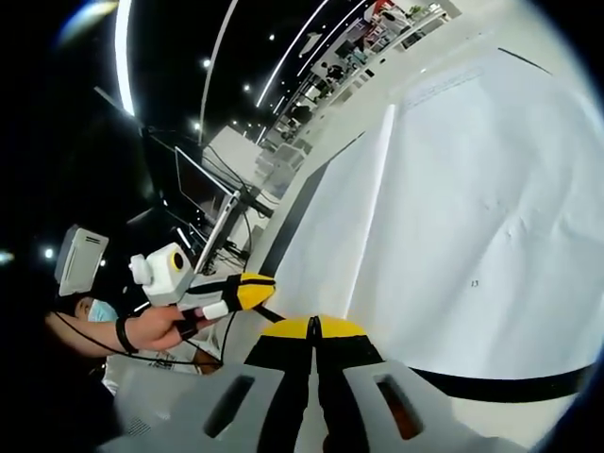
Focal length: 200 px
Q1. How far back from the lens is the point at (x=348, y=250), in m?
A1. 0.148 m

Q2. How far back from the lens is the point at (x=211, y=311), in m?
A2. 0.203 m

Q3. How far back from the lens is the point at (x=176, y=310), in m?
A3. 0.199 m

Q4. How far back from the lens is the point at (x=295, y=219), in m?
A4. 0.351 m

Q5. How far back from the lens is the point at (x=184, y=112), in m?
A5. 2.704 m

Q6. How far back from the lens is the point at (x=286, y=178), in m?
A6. 3.798 m

